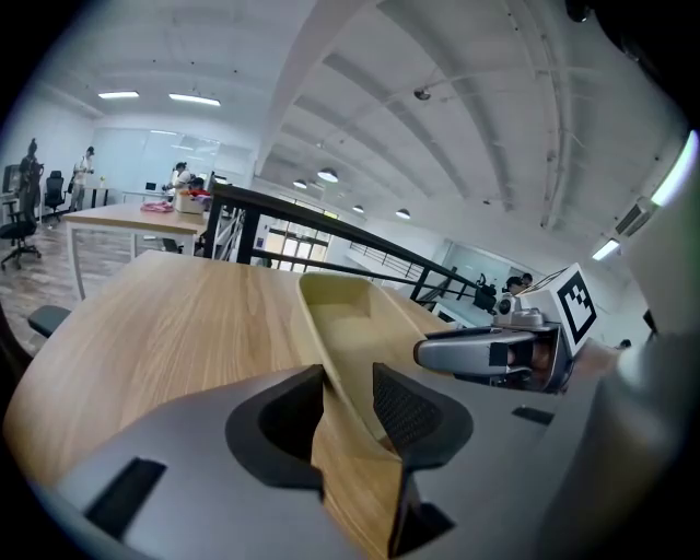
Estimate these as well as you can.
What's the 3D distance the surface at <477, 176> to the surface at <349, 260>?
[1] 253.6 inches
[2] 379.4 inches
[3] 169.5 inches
[1] 253.6 inches
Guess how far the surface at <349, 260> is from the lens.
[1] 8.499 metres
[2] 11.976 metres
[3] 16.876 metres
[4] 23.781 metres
[1] 8.499 metres
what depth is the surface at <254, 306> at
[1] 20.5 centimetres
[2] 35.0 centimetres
[2] 35.0 centimetres
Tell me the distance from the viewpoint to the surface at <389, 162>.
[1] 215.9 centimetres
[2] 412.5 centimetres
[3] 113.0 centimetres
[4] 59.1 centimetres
[2] 412.5 centimetres
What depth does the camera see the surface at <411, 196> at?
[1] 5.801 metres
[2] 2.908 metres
[1] 5.801 metres
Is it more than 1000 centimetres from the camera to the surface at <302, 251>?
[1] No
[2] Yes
[1] No
